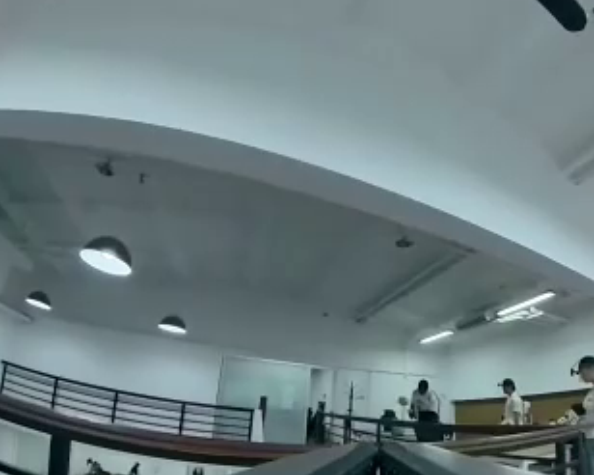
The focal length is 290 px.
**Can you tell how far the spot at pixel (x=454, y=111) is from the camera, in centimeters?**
~196.4 centimeters

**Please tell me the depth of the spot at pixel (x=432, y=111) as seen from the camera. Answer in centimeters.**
~187.2 centimeters

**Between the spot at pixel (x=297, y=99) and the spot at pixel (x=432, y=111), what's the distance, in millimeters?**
~982 millimeters

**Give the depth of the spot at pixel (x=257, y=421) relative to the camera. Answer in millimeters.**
~4931 millimeters

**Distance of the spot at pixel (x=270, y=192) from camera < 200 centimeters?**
nope

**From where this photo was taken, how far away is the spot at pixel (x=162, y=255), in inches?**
~167.8 inches

